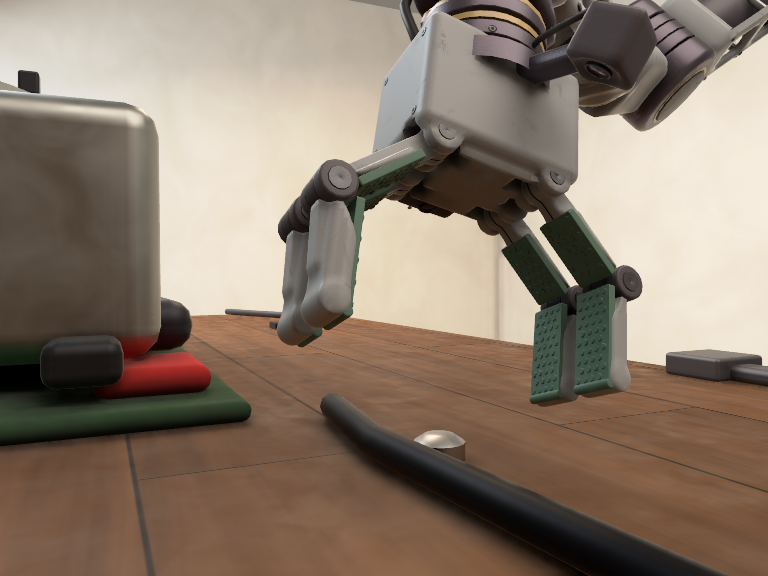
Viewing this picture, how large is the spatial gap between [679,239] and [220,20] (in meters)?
2.311

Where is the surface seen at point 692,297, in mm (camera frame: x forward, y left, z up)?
(2480, -1226, -38)

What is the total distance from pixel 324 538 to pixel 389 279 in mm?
3156

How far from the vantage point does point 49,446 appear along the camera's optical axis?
367mm

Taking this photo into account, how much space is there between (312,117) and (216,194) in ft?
2.102

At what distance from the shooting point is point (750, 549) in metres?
0.224

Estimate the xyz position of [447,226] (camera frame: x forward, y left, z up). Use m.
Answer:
(3.534, -0.360, 0.348)

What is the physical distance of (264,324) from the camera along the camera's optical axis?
4.318 feet

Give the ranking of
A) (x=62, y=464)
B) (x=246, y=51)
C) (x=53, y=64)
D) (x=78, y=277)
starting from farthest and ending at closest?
(x=246, y=51) → (x=53, y=64) → (x=78, y=277) → (x=62, y=464)

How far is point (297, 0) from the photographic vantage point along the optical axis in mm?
3154

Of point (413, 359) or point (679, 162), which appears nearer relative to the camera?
point (413, 359)

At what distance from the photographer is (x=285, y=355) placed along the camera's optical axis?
0.790 metres

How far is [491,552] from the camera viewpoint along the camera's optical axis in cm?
22.3

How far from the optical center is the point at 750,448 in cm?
35.4

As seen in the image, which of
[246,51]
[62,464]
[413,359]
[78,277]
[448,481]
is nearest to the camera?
[448,481]

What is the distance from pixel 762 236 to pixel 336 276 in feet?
7.968

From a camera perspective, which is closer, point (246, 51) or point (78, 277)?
point (78, 277)

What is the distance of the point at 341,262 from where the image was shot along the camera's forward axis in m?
0.213

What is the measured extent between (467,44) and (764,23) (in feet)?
1.976

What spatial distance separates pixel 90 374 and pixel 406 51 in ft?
0.944

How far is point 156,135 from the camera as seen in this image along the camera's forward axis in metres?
0.485

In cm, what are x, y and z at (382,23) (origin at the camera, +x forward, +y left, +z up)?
(335.0, 0.8, 142.1)
